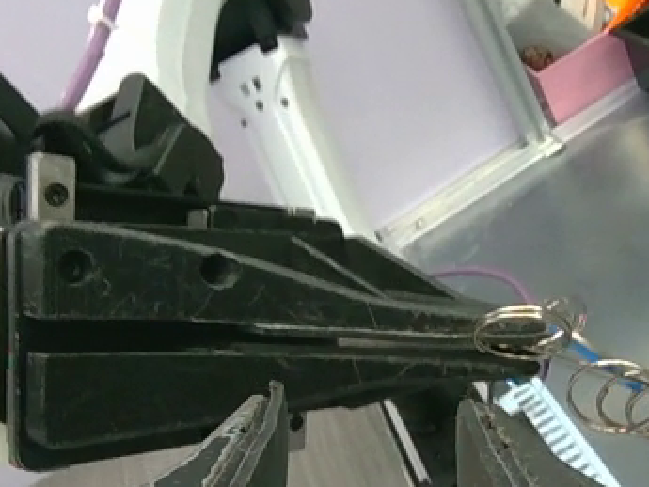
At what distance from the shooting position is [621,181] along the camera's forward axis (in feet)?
2.359

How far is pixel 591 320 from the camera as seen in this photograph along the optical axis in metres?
0.605

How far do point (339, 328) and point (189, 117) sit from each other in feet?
0.695

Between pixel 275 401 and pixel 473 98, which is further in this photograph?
pixel 473 98

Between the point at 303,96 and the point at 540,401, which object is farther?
the point at 540,401

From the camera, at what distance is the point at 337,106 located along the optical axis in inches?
31.79

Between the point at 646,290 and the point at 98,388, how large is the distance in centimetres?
53.3

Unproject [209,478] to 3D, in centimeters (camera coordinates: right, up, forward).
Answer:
(-1.5, -3.1, 9.8)

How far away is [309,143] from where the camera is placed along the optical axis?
517 millimetres

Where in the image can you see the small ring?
(527, 328)

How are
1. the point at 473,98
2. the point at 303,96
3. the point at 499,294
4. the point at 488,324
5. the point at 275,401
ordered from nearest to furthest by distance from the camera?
the point at 275,401
the point at 488,324
the point at 303,96
the point at 499,294
the point at 473,98

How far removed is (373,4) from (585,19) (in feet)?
0.785

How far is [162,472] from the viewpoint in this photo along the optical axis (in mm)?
770

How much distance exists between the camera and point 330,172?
522 mm

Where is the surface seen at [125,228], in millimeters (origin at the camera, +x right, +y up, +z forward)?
(-46, 3, 176)

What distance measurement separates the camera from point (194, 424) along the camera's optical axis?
179 millimetres

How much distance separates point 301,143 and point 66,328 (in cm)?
35.6

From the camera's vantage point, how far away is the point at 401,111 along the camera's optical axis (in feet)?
2.689
